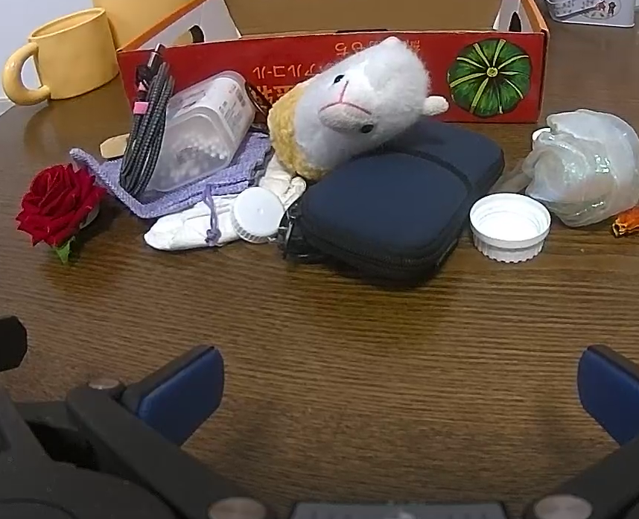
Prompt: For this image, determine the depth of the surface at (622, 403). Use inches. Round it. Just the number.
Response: 4

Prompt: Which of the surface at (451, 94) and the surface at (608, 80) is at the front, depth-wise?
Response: surface at (451, 94)

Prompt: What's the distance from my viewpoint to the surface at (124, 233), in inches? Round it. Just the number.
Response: 13

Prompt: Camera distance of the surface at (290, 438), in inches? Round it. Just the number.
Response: 8

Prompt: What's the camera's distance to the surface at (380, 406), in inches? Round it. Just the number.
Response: 8

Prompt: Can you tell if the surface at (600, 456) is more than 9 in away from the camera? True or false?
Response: false

